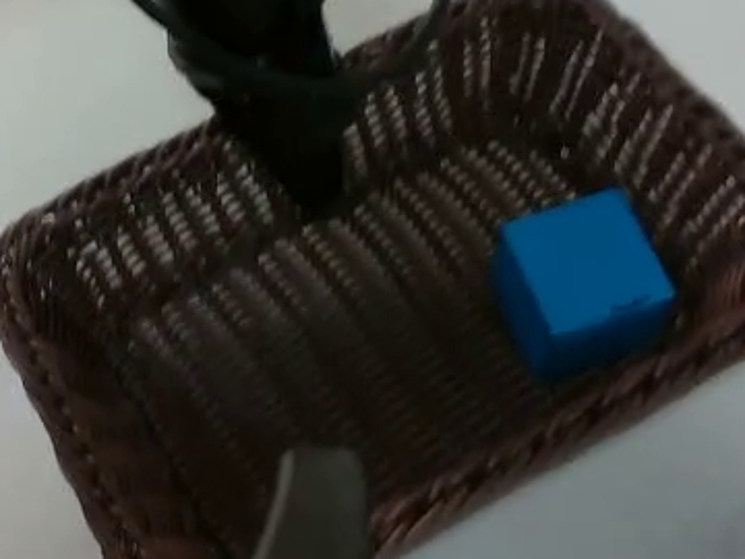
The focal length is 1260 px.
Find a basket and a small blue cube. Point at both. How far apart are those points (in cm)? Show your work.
Basket: pixel (193, 332), depth ~ 55.2 cm
Small blue cube: pixel (584, 292), depth ~ 49.3 cm
Gap across the image ~ 15.6 cm
Depth gap = 55.2 - 49.3 = 5.9 cm
Distance = sqrt(gap across the image**2 + depth gap**2) = sqrt(15.6**2 + 5.9**2) = 16.7 cm
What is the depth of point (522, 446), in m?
0.455
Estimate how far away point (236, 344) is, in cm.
54.8
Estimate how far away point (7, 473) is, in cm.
52.0
